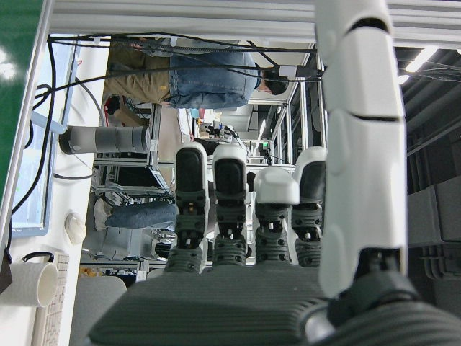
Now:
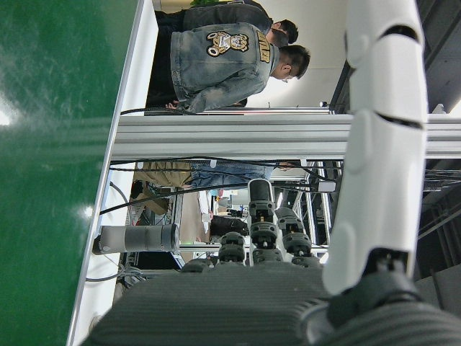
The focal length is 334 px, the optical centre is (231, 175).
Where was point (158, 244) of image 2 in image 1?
[129, 145]
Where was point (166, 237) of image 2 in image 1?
[137, 138]
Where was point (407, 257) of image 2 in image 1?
on the gripper
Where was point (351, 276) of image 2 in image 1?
on the gripper
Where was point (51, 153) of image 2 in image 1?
out of view
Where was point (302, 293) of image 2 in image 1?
on the gripper
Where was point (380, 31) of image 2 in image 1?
moved
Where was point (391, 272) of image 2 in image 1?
on the gripper
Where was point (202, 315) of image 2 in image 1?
on the gripper
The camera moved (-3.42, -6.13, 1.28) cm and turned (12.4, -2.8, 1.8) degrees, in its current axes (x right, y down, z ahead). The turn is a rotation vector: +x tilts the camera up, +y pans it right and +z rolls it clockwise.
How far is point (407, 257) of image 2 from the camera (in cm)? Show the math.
Match in image 1: it moves with the camera, so can't triangulate
Estimated depth ~ 6.7 cm
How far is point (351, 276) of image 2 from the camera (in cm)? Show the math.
Match in image 1: it moves with the camera, so can't triangulate
Estimated depth ~ 6.9 cm
